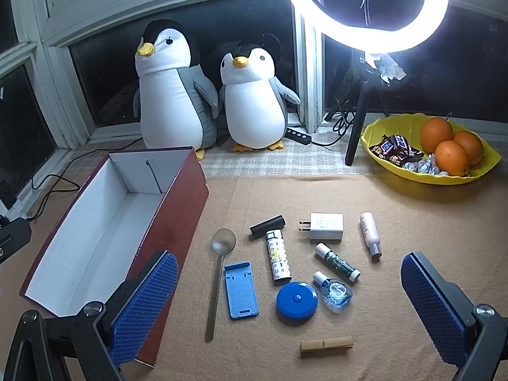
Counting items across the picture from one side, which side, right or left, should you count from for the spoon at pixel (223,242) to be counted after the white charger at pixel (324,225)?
right

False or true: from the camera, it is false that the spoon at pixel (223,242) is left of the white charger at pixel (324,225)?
false

